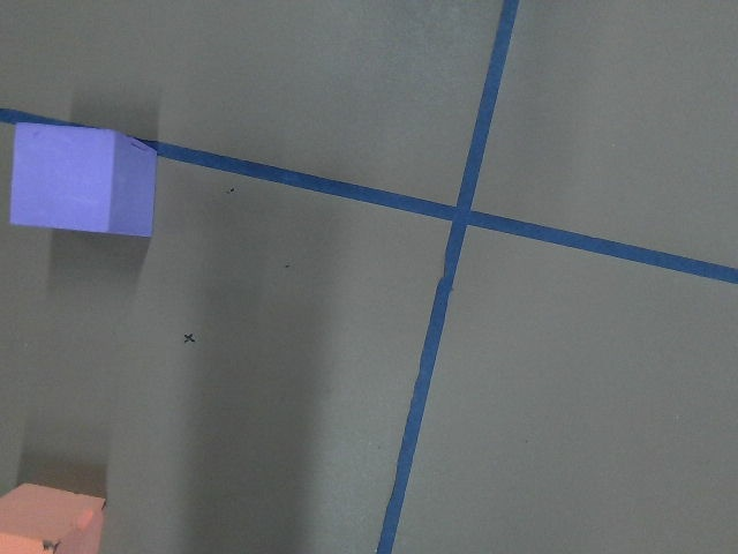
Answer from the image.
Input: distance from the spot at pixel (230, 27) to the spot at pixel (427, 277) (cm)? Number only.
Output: 22.0
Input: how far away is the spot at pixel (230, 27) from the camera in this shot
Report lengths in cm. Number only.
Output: 36.7
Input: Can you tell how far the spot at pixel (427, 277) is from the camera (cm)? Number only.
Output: 37.1
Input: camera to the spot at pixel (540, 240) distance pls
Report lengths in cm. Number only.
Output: 37.0
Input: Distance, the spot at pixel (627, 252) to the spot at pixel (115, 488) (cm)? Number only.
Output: 39.5
